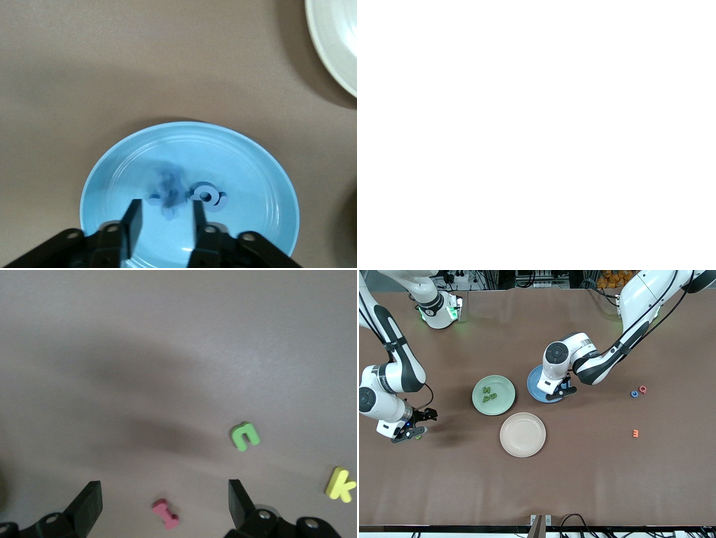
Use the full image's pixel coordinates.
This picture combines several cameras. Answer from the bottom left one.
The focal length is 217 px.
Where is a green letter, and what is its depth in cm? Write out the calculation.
Location: (238, 435)
Endpoints: (233, 442), (255, 430)
Apparent size = sqrt((255 - 233)^2 + (442 - 430)^2) = 25 px
Actual size ≈ 2.5 cm
Depth = focal length * actual size / apparent size = 217 * 2.5 / 25 = 21.7 cm
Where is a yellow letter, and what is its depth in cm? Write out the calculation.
Location: (339, 484)
Endpoints: (336, 499), (347, 470)
Apparent size = sqrt((347 - 336)^2 + (499 - 470)^2) = 31 px
Actual size ≈ 3.3 cm
Depth = focal length * actual size / apparent size = 217 * 3.3 / 31 = 23.1 cm
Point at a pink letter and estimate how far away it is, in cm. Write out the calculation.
Location: (165, 514)
Endpoints: (156, 501), (175, 526)
Apparent size = sqrt((175 - 156)^2 + (526 - 501)^2) = 31 px
Actual size ≈ 3.5 cm
Depth = focal length * actual size / apparent size = 217 * 3.5 / 31 = 24.5 cm
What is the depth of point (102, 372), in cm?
21.6
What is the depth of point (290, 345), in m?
0.204
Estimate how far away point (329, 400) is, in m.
0.211
